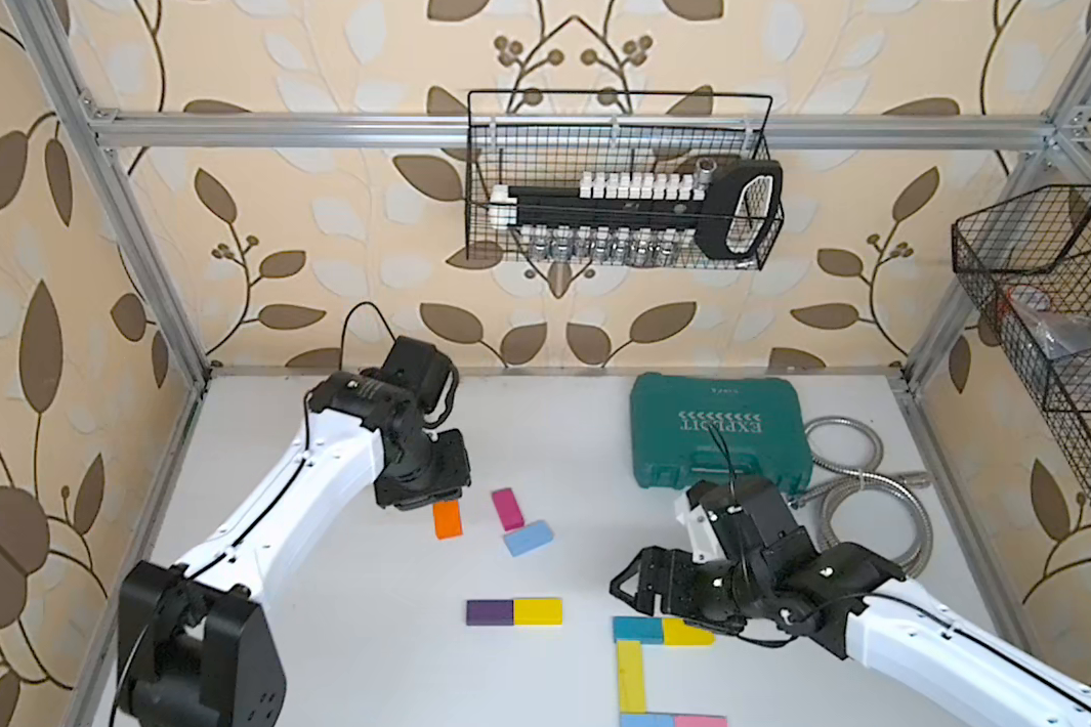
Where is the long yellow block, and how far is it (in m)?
(632, 653), 0.919 m
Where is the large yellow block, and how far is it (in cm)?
(541, 610), 94.6 cm
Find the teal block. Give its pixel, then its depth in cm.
(623, 630), 95.4 cm
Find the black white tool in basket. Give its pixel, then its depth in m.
(732, 208), 0.852 m
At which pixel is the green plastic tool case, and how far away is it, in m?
(688, 431), 1.090 m
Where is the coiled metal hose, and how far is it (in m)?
(879, 510), 1.047 m
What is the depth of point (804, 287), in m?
1.134
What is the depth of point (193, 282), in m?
1.146
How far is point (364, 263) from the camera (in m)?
1.115
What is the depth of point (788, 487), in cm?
104.8
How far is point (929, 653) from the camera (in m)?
0.515
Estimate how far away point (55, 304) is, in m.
0.912
